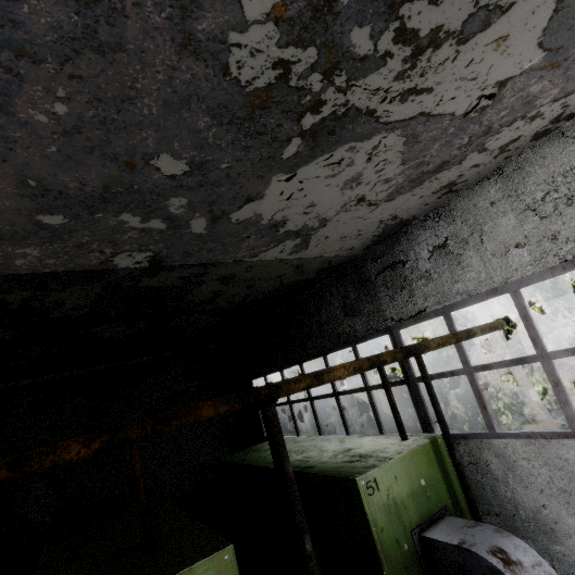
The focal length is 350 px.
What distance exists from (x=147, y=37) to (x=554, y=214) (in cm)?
569

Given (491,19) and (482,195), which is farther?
(482,195)

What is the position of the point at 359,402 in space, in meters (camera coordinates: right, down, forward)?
(3.69, 5.95, 17.82)

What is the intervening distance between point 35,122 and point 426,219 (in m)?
6.35

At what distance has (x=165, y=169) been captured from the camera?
356cm

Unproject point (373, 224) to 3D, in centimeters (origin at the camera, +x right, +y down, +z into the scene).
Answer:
(163, -119, 669)

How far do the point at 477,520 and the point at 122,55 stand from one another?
275 inches

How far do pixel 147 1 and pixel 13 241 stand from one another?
3216 mm

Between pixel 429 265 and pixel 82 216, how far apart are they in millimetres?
6004

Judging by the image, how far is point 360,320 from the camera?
867cm

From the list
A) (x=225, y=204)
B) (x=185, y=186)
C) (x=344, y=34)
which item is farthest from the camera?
(x=225, y=204)

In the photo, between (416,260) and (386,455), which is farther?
(416,260)

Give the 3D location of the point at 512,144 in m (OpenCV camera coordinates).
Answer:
(3.27, -2.07, 5.19)

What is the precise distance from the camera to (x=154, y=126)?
301 centimetres

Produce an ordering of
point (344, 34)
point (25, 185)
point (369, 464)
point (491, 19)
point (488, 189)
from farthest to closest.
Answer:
point (488, 189), point (369, 464), point (25, 185), point (491, 19), point (344, 34)

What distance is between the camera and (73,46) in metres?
2.23

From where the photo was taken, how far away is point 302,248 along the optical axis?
22.5 ft

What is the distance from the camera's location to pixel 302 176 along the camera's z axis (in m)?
4.42

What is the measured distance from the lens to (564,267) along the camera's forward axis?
17.1ft

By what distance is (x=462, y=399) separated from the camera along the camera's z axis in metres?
21.8

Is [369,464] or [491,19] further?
[369,464]

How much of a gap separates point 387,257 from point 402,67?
4.94m

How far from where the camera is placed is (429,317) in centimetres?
712
